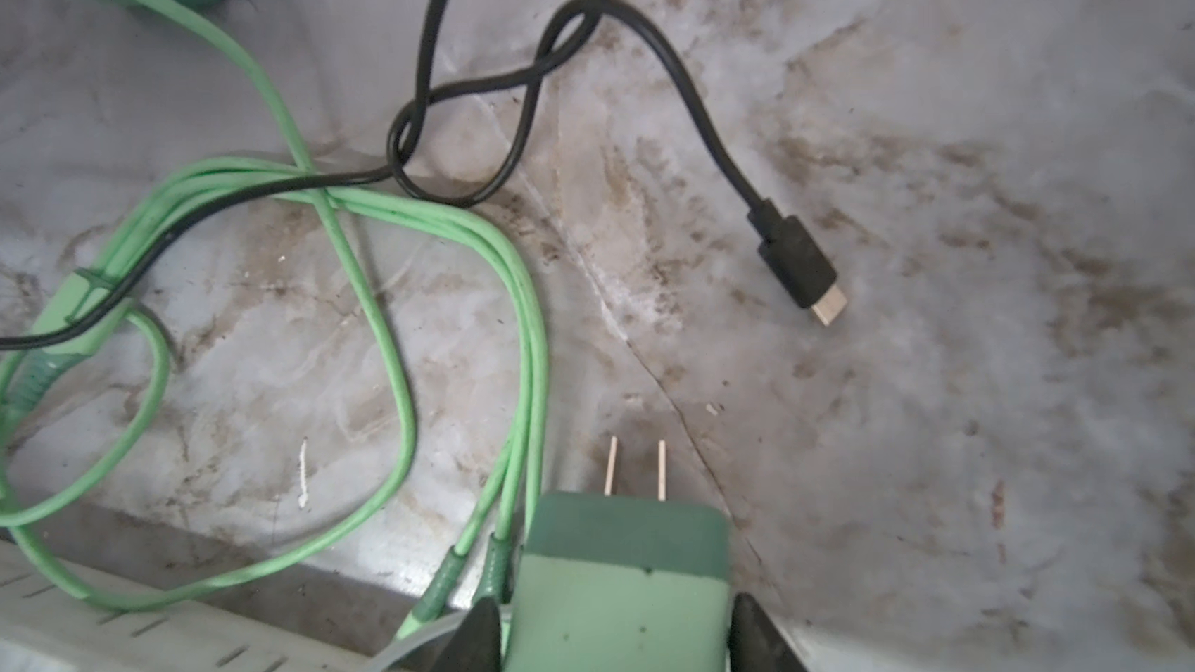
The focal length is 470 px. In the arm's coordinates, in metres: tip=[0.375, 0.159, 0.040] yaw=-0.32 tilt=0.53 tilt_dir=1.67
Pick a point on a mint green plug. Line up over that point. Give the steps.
Mint green plug: at (611, 648)
Going straight down, the gripper lands at: (617, 621)
Gap right in the picture: about 0.003 m
Gap up in the picture: about 0.002 m
Picture right, in the arm's axes = (cos(yaw), sin(yaw)) = (cos(-0.32), sin(-0.32)) = (0.949, -0.315)
Picture up, in the arm's axes = (-sin(yaw), cos(yaw)) = (0.315, 0.949)
Move = gap right * picture right + gap up * picture up = 0.003 * (0.949, -0.315) + 0.002 * (0.315, 0.949) = (0.003, 0.001) m
Goal = tip + move = (0.375, 0.159) + (0.003, 0.001) = (0.378, 0.160) m
Distance to move = sqrt(0.003^2 + 0.001^2) = 0.003 m
Lined up before the move (within 0.02 m)? 0.003 < 0.02, so yes
